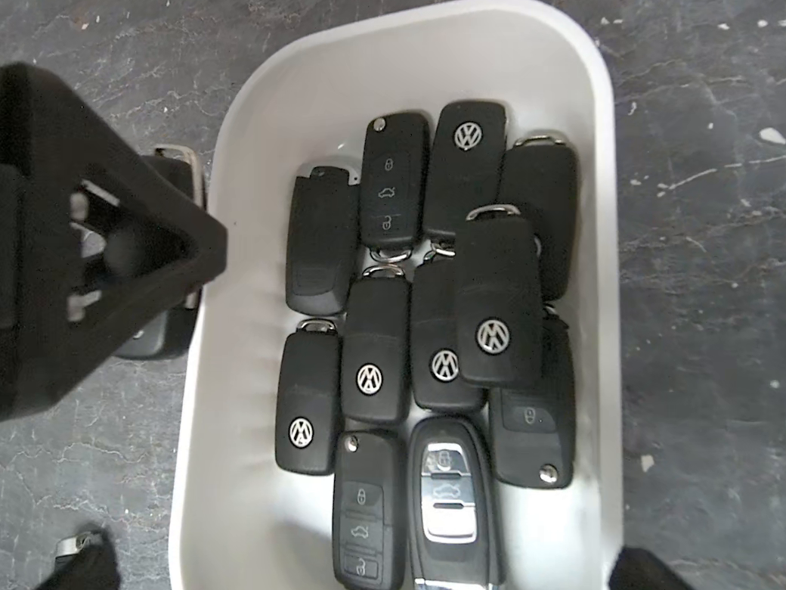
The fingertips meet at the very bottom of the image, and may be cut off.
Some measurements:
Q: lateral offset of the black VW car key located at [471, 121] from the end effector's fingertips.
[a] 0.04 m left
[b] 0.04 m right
b

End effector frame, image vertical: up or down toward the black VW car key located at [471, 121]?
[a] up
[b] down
a

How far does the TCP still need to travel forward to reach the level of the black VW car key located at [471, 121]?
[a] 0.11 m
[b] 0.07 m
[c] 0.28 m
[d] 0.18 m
d

